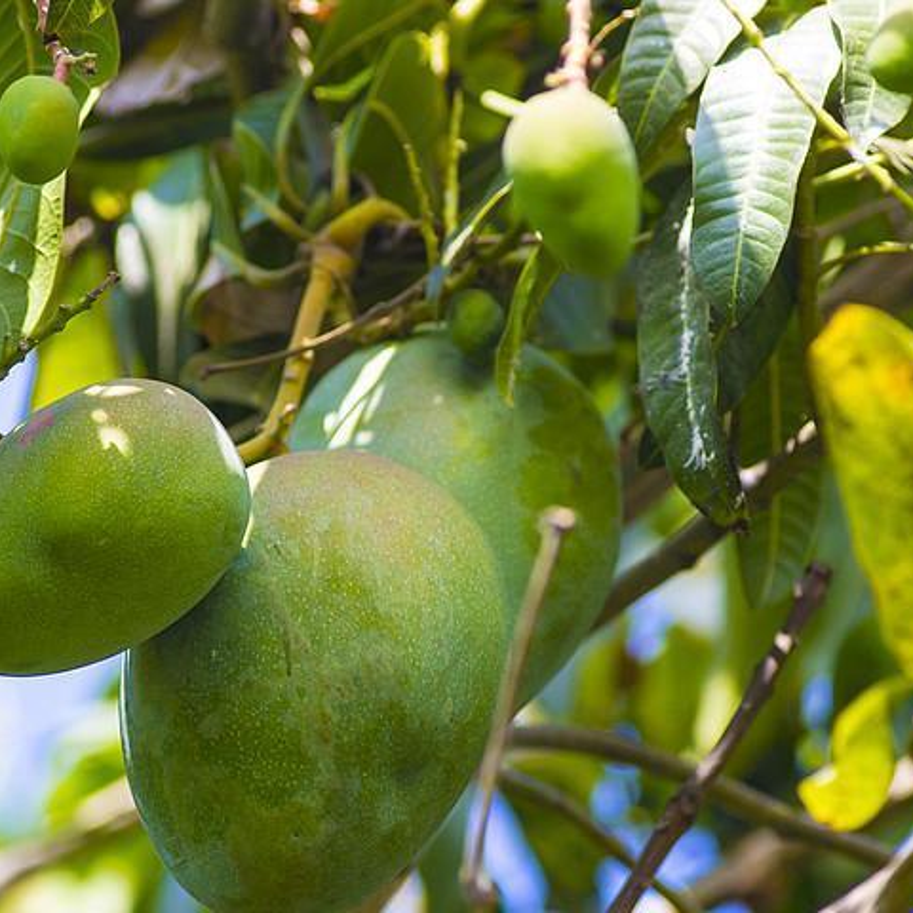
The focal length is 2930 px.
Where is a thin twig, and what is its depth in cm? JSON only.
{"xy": [508, 700], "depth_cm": 67.0}
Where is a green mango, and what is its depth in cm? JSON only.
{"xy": [491, 465], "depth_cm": 87.0}
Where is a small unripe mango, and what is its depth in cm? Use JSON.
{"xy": [86, 529], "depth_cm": 74.7}
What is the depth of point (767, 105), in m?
0.80
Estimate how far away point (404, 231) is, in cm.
102.8
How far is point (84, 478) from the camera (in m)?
0.75
